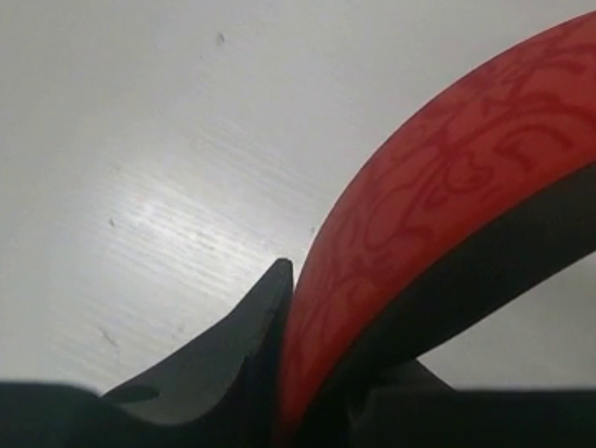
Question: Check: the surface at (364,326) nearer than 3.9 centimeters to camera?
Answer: No.

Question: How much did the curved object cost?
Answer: I can't tell what it cost from the photo.

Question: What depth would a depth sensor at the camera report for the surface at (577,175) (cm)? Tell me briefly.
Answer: 6.2 centimeters.

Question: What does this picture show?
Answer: A close view of a curved red band with a darker red swirling pattern and a black underside, over a pale, shiny surface, with dark gripper parts along the bottom edge.

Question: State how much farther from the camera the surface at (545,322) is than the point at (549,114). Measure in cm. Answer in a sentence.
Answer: The surface at (545,322) is 25.5 centimeters farther back.

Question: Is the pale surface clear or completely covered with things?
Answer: Most of the pale surface in view is clear, apart from a few small dark marks.

